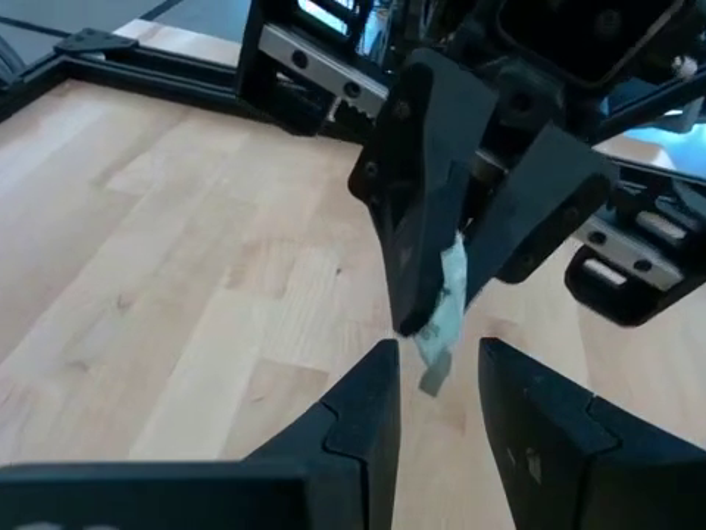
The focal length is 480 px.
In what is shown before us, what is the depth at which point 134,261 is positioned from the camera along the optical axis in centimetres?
36.2

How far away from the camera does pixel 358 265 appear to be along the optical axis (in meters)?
0.388

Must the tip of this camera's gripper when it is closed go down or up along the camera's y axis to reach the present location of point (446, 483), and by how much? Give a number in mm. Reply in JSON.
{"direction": "down", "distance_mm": 106}

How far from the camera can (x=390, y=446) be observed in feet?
0.257

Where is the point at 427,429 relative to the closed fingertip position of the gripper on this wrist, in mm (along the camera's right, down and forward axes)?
(28, 82, 185)

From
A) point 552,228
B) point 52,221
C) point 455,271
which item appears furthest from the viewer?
point 52,221

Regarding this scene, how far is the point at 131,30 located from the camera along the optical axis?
618mm

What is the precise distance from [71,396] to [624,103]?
0.522 meters

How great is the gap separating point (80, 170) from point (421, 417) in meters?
0.354

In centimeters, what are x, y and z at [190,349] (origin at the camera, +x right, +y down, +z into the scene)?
(-10.4, 5.5, 31.5)

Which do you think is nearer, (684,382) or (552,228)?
(552,228)

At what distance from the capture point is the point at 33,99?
488 millimetres

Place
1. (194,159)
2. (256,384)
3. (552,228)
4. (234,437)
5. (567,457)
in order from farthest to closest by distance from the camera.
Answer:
1. (194,159)
2. (256,384)
3. (234,437)
4. (552,228)
5. (567,457)

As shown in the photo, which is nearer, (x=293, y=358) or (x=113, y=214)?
(x=293, y=358)

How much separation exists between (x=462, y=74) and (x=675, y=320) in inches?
14.61

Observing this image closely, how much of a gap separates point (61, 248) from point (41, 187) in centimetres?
7.6

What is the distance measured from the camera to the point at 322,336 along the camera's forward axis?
334 mm

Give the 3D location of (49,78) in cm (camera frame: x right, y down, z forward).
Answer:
(-30.9, -19.0, 51.1)

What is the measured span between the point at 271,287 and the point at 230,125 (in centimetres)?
22.9

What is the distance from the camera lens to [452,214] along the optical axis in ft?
0.403

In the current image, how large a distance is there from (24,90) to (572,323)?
548 mm

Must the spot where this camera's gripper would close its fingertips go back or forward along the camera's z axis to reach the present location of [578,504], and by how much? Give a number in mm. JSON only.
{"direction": "back", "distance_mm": 49}

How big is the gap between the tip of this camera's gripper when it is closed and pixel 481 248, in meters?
0.032

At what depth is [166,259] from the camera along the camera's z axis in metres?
0.368

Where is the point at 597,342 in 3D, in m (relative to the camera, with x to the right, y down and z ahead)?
(0.194, 0.061, 0.361)

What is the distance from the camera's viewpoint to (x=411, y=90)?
14.2 cm

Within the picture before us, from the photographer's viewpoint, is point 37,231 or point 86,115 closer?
point 37,231
